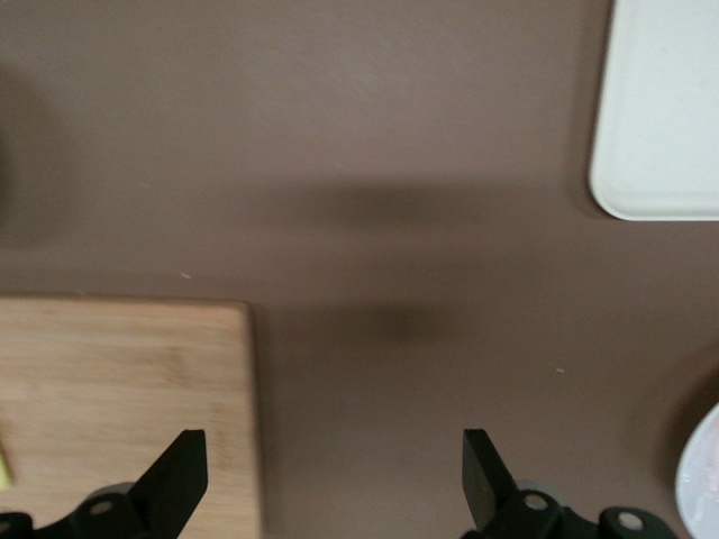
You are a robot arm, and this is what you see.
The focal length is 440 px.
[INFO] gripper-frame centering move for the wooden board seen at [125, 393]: 18.6 cm left and 5.3 cm down
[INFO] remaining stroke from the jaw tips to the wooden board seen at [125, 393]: 18.7 cm
